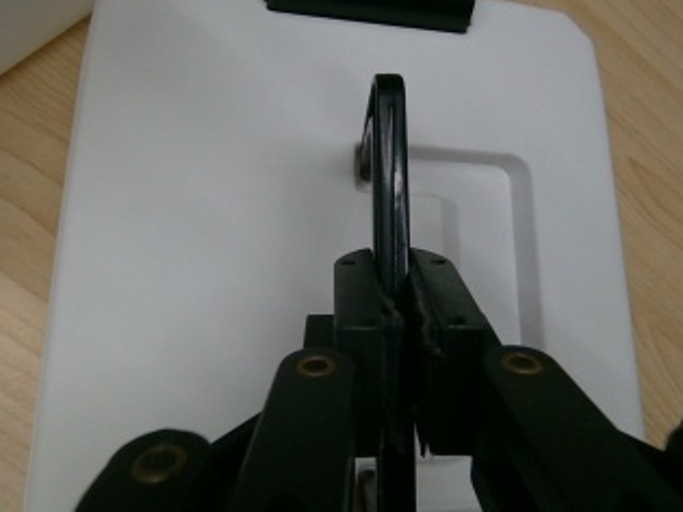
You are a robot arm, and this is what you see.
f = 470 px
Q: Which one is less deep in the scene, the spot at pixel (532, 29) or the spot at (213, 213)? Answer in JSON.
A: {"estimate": "spot at (213, 213)"}
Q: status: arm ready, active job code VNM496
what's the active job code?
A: the active job code is VNM496.
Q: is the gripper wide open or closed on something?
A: it's closed on a thin black object.
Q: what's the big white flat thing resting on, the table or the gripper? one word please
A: table
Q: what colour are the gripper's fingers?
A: they're black.
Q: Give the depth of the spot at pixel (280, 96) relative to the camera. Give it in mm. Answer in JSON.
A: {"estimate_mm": 182}
